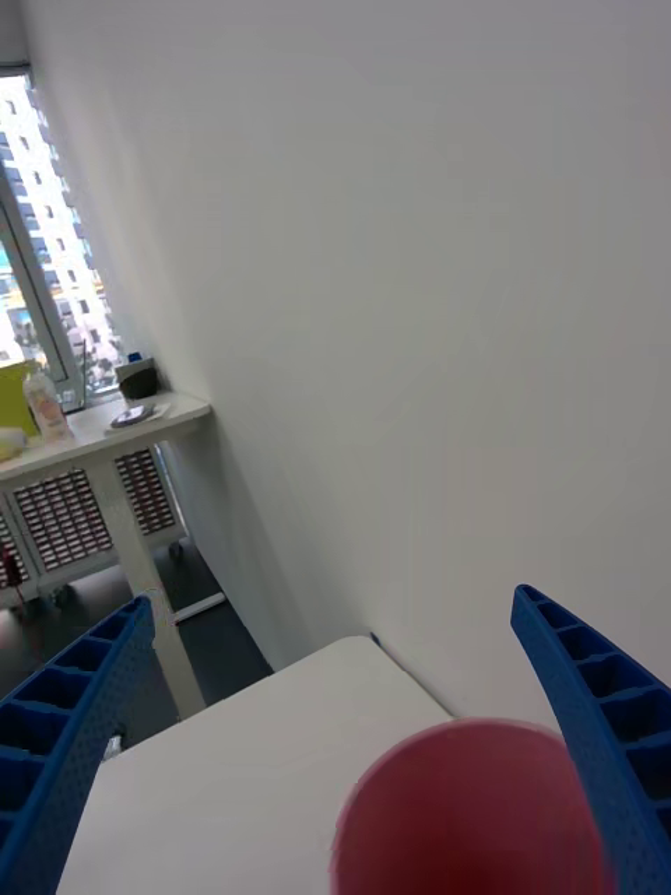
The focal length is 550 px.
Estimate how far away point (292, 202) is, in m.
0.633
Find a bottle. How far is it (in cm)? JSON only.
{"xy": [41, 393], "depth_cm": 140.0}
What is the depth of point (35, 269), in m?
2.973
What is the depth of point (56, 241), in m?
2.971
